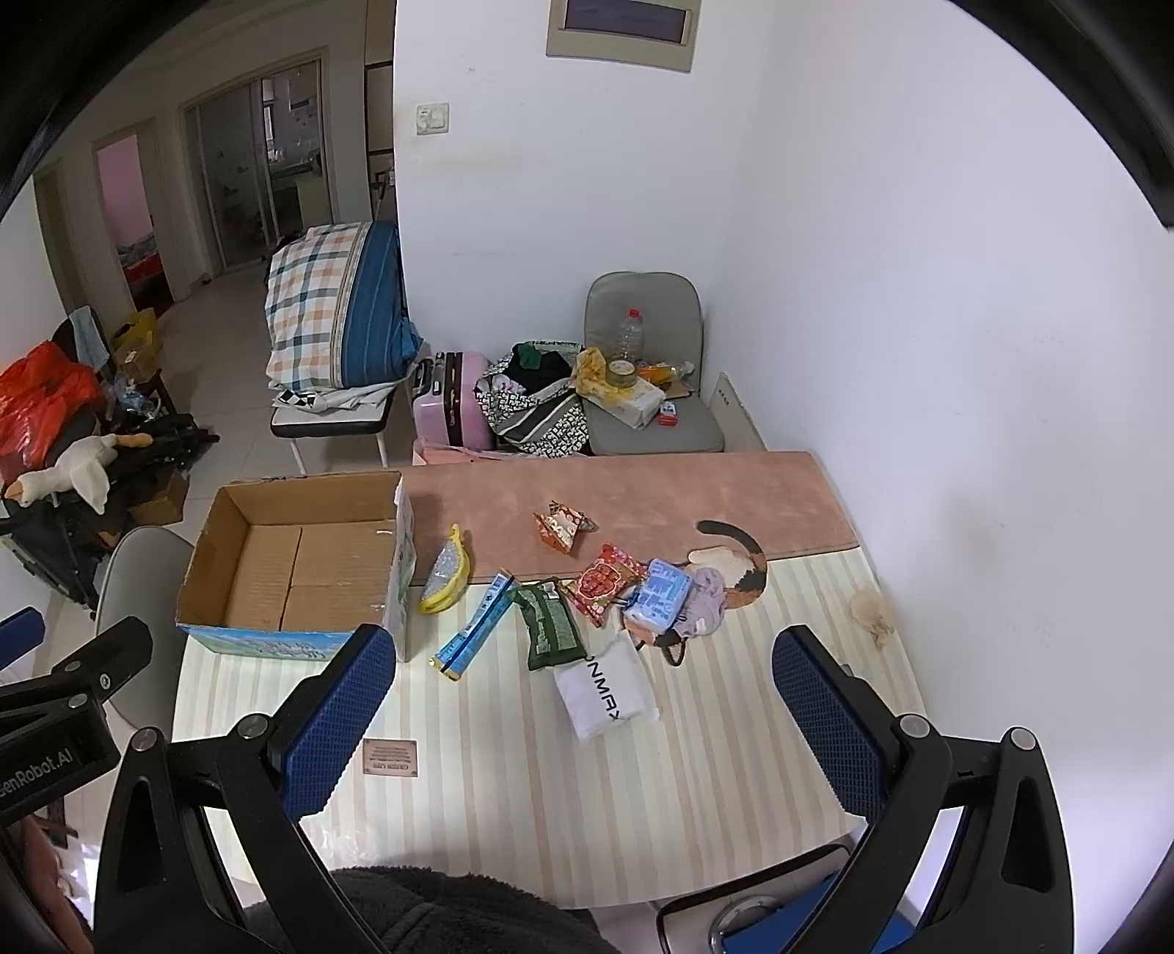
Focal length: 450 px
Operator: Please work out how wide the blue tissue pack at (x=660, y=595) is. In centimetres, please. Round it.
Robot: Close to 7 centimetres.
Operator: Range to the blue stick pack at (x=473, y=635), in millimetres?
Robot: I'd estimate 597 millimetres.
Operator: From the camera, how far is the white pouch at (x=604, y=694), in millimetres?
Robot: Maybe 524 millimetres.
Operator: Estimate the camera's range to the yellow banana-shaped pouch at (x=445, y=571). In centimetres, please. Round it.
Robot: The depth is 64 centimetres.
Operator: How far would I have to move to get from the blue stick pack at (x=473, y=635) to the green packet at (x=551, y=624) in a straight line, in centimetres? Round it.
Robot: approx 11 centimetres
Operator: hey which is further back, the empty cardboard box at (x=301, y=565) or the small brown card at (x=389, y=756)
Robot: The empty cardboard box, I'd say.
